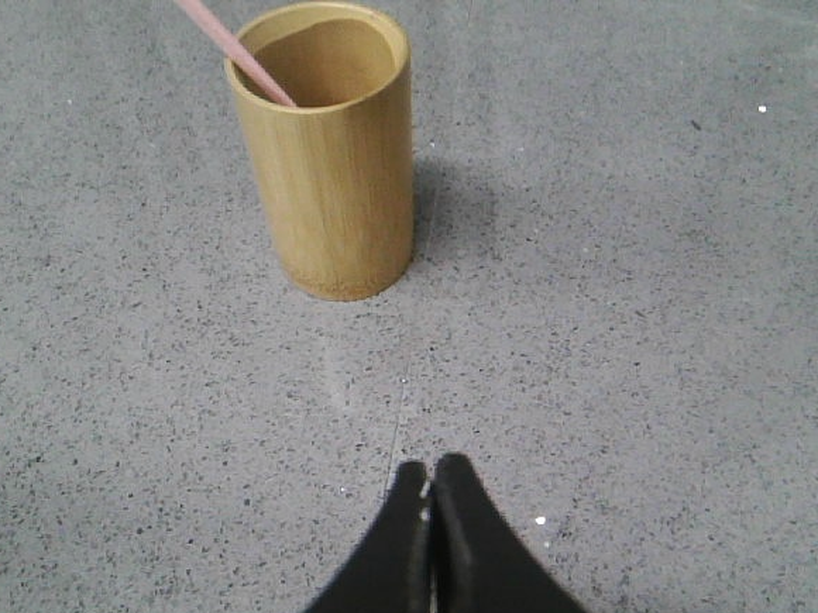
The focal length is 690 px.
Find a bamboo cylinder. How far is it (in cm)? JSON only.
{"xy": [329, 155], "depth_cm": 30.0}
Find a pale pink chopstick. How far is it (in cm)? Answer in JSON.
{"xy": [234, 51], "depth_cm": 29.6}
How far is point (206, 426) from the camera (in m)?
0.340
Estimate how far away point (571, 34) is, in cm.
53.8
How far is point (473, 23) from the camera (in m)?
0.545
